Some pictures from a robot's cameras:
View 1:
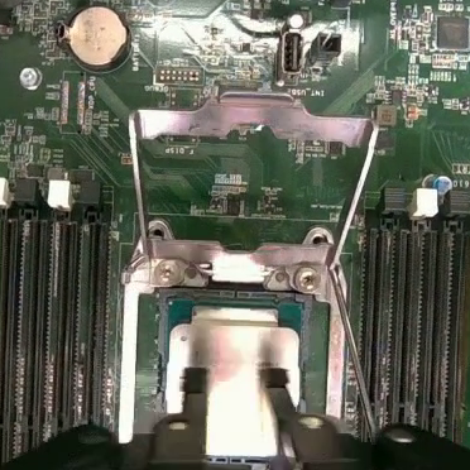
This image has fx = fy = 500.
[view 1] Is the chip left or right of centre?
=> right
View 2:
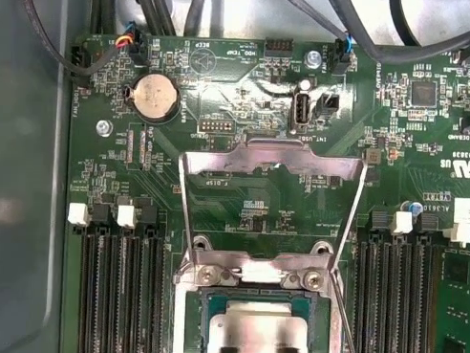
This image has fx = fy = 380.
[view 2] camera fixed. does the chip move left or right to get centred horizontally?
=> left
